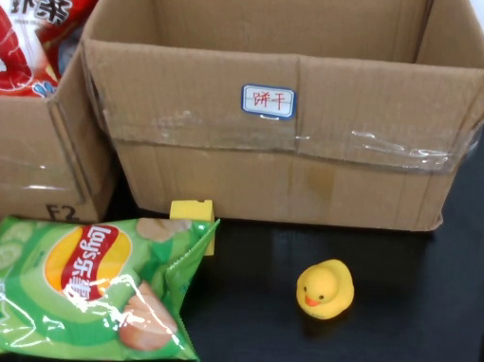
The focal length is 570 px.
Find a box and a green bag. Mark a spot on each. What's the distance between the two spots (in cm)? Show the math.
Box: at (304, 99), depth ≈ 40.7 cm
Green bag: at (95, 292), depth ≈ 40.8 cm
Difference in the image plane ≈ 20.1 cm
Depth difference = 40.8 − 40.7 = 0.1 cm
Total distance = √(difference in the image plane² + depth difference²) = √(20.1² + 0.1²) = 20.1 cm
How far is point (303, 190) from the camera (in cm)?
49.7
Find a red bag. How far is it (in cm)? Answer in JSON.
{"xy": [38, 10], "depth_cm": 50.1}
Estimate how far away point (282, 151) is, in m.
0.456
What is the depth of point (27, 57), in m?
0.509
